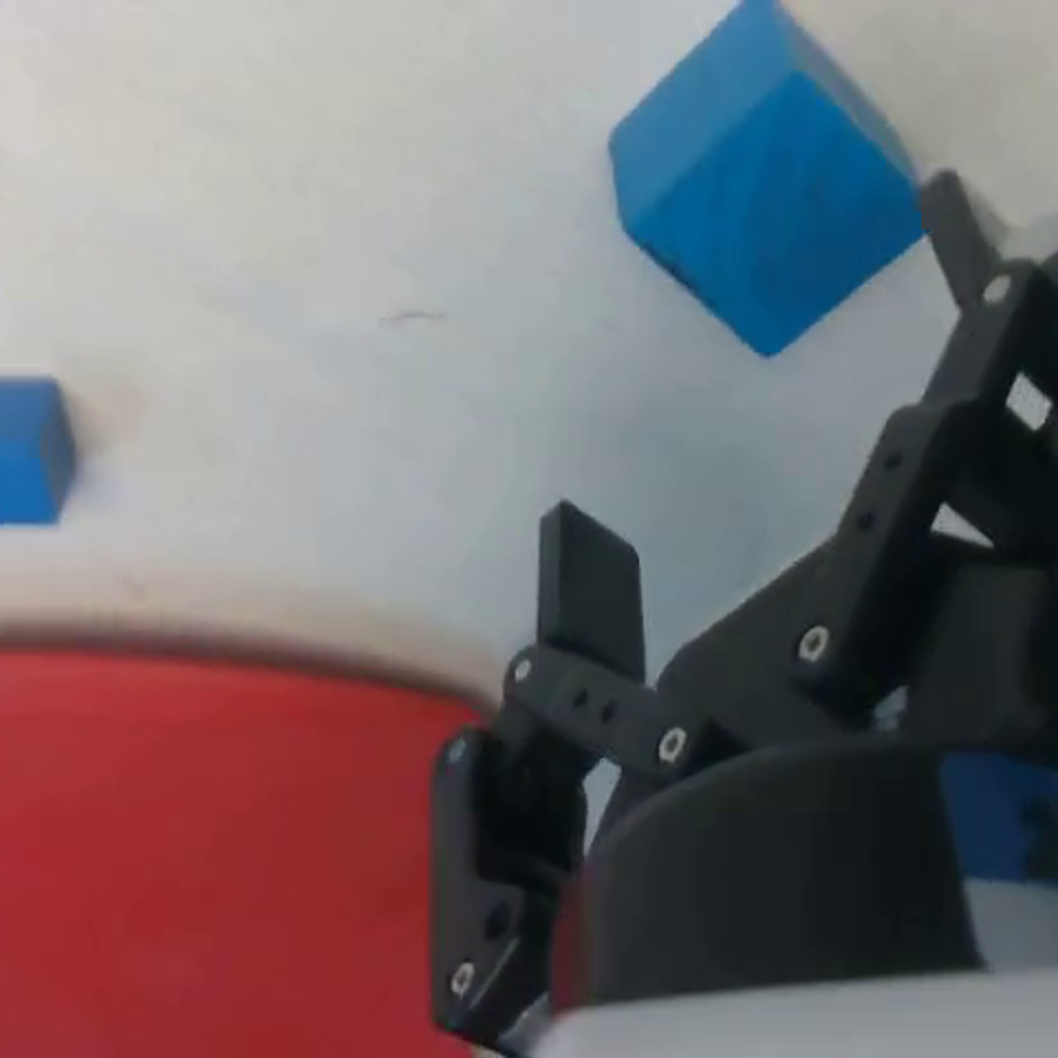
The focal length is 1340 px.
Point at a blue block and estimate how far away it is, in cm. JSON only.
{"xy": [761, 177], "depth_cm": 27.6}
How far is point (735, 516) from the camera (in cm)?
39.7
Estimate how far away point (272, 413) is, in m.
0.367
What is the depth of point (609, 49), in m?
0.305
